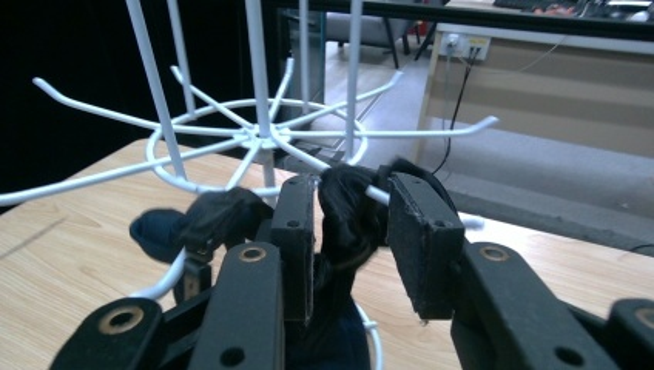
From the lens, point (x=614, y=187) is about 5 ft away.
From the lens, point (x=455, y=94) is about 4 ft away.
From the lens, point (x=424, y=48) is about 11 ft away.
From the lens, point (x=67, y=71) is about 3 ft away.
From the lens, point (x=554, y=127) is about 4 ft away.
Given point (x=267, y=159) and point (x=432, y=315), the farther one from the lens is point (x=267, y=159).
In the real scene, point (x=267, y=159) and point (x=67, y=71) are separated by 4 ft, point to point.
